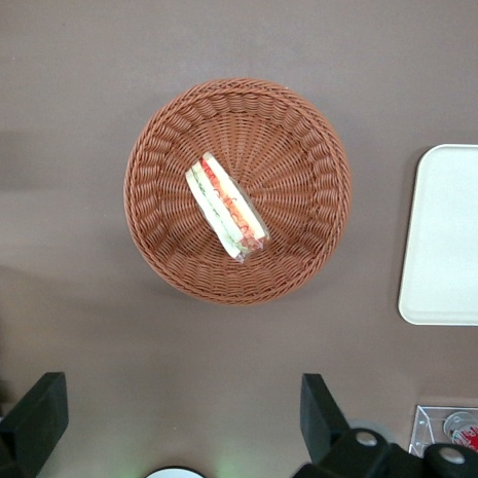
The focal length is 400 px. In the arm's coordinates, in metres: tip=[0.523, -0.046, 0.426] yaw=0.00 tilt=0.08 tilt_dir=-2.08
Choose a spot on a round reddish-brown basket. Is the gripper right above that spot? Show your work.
Round reddish-brown basket: pixel (267, 136)
Where the gripper would land: (214, 233)
Error right in the picture ≈ 0.068 m
Error up in the picture ≈ 0.114 m
Picture right, in the arm's axes = (cos(yaw), sin(yaw)) = (cos(0.00), sin(0.00)) = (1.000, 0.000)
Picture up, in the arm's axes = (-sin(yaw), cos(yaw)) = (0.000, 1.000)
Move = error right × picture right + error up × picture up = 0.068 × (1.000, 0.000) + 0.114 × (0.000, 1.000) = (0.068, 0.114) m
Target = tip + move = (0.523, -0.046) + (0.068, 0.114) = (0.591, 0.068) m
Distance to move = √(0.068² + 0.114²) = 0.133 m
Lined up (within 0.02 m)? 0.133 ≥ 0.02, so no
